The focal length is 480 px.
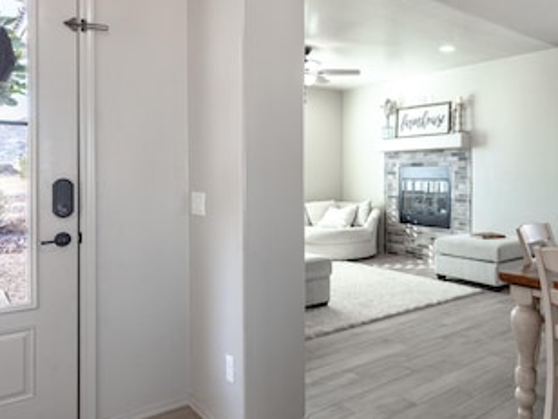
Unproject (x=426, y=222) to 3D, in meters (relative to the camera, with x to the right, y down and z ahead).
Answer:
(2.20, 0.19, 6.86)

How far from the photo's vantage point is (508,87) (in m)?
5.39

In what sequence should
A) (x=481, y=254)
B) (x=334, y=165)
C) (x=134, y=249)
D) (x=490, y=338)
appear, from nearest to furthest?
(x=134, y=249)
(x=490, y=338)
(x=481, y=254)
(x=334, y=165)

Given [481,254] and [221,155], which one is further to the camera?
[481,254]

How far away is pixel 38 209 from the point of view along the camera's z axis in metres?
2.51

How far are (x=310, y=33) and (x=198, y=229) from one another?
303cm

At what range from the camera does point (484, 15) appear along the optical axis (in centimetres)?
402

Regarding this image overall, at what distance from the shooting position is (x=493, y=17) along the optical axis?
4.05 m

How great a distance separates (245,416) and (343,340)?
1585mm

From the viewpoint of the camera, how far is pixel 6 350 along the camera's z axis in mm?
2477

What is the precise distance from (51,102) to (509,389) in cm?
283

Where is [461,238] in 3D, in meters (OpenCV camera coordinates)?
(2.14, 0.34, 5.35)

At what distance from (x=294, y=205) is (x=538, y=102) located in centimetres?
408

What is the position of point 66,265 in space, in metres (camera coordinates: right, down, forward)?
(-0.95, 0.26, 2.57)

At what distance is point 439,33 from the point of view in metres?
4.66

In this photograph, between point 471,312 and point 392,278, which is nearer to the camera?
point 471,312

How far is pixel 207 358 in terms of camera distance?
2.66 meters

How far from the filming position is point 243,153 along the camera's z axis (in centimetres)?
226

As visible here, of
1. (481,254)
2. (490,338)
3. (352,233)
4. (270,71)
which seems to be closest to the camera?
(270,71)

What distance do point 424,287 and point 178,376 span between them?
3119 millimetres

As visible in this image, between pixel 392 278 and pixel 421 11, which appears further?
pixel 392 278

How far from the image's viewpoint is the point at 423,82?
668cm

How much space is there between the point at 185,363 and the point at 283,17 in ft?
6.22
